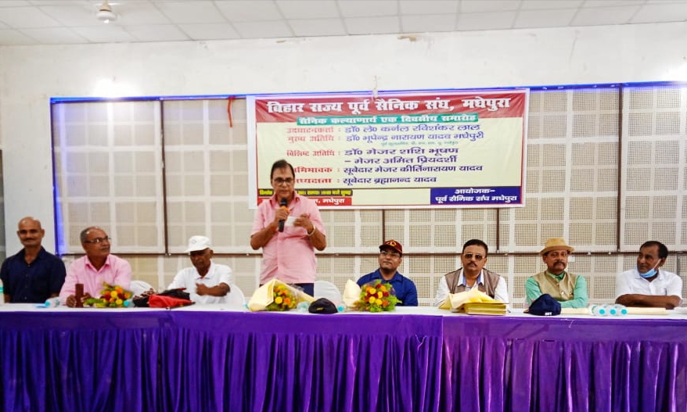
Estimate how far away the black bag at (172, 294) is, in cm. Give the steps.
Endpoints: (132, 299), (189, 298)
Physical span ≈ 35.5 cm
Span in the image = √((189 − 132)² + (299 − 298)²) = 57 px
Focal length ≈ 400 px
Distance = focal length × physical span / span in the image = 400 × 35.5 / 57 = 249.1 cm
